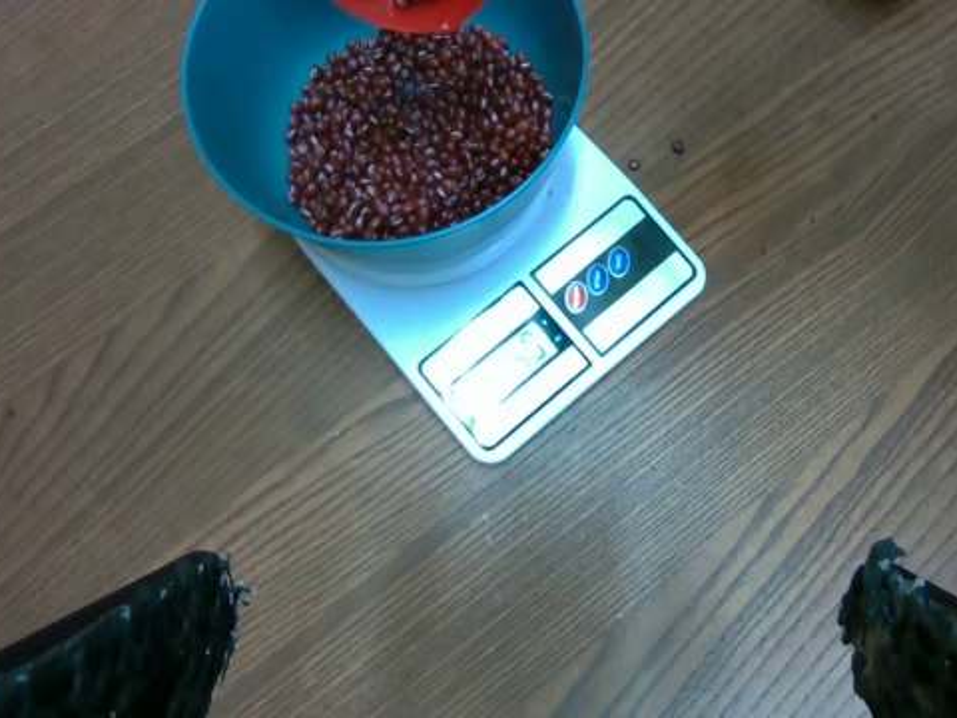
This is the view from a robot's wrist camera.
Along the approach direction, how far must the gripper still advance to reach the white scale at (x=503, y=322) (inches)?
9.1 inches.
remaining end effector advance to the deep bright blue bowl at (x=260, y=40) (inches)?
10.4 inches.
Using the camera on my hand, how far up or down is the deep bright blue bowl at (x=260, y=40) from where I point (inches)?
2.9 inches up.
left/right distance from the fingertips to the deep bright blue bowl at (x=260, y=40)
Use inches.
5.3 inches to the left.
